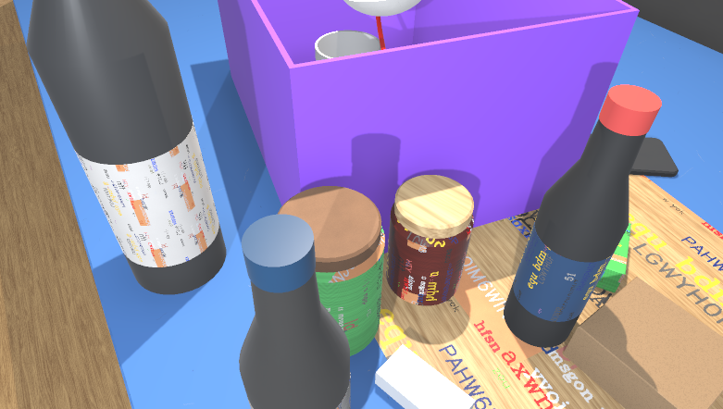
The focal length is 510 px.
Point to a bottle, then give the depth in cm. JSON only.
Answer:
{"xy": [291, 331], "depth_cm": 23.4}

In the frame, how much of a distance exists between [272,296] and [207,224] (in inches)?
10.03

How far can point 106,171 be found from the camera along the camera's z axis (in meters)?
0.370

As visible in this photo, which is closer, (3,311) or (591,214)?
(591,214)

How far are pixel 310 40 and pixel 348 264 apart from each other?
511mm

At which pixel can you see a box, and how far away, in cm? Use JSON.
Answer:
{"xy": [654, 356], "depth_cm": 38.2}

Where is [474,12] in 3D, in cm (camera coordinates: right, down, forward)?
(14.3, -24.4, 63.9)

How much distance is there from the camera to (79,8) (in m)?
0.303

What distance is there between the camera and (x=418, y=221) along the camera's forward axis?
0.396m

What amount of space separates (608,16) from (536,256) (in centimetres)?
20.8

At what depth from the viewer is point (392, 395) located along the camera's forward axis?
1.313 ft

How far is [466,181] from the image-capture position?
484 millimetres

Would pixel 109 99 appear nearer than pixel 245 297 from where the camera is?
Yes

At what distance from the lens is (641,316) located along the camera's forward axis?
408 millimetres

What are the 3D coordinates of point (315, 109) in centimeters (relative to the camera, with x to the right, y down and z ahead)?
(-3.3, -6.9, 36.7)

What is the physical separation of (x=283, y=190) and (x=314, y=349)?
0.935 ft

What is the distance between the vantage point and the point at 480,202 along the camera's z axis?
0.514m

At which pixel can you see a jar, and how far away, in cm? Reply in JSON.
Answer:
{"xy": [429, 239], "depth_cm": 40.4}

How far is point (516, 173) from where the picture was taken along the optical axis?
0.504 metres

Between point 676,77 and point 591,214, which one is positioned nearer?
point 591,214
